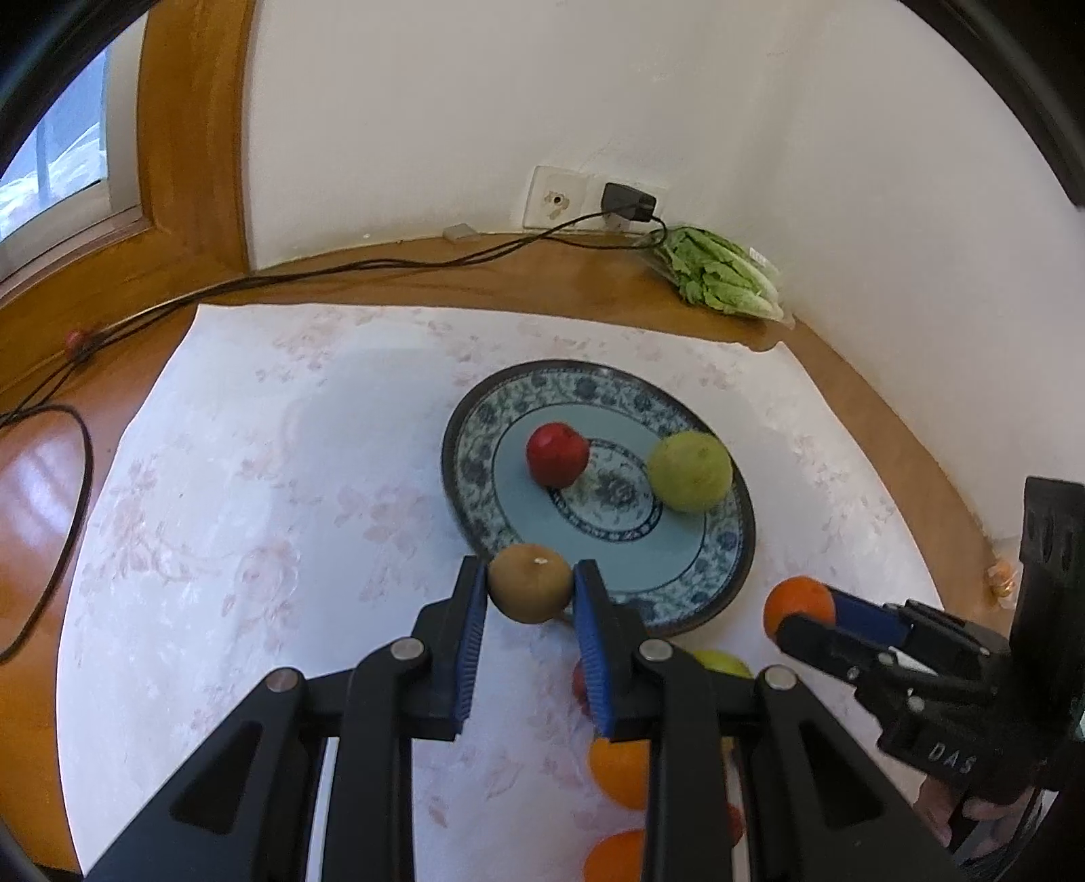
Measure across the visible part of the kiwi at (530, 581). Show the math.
Physical span ≈ 2.4 cm
Opposite edges: (530, 543), (530, 624)
Span in pixels = 624 − 543 = 81 px
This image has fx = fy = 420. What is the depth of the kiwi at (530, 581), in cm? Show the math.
Depth = focal length × physical span ÷ span in pixels = 420 × 2.4 ÷ 81 = 12.4 cm
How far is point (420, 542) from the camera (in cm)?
18.1
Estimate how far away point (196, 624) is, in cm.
12.6
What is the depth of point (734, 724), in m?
0.064
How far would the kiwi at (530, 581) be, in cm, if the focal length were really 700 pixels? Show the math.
Depth = focal length × physical span ÷ span in pixels = 700 × 2.4 ÷ 81 = 20.7 cm
